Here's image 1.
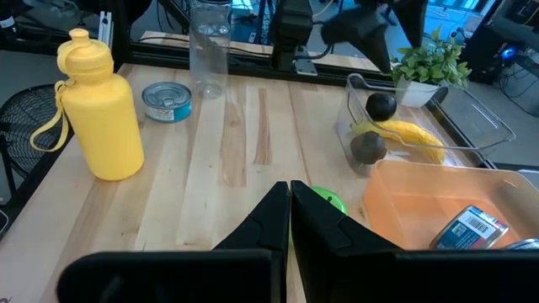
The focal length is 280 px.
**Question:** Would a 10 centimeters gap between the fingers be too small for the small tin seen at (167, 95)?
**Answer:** Nope

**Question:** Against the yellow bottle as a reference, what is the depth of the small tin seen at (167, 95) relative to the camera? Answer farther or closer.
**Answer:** Farther

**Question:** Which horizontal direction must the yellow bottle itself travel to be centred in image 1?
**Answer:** Right

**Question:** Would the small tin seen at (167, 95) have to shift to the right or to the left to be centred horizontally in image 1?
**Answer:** Right

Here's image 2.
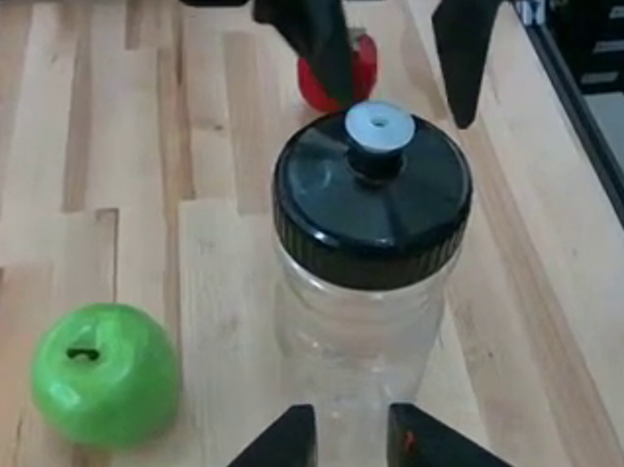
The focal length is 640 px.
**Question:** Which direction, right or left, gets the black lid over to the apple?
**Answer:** Left

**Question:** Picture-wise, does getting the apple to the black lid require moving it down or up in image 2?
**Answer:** Up

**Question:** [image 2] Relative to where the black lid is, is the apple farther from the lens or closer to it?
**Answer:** Farther

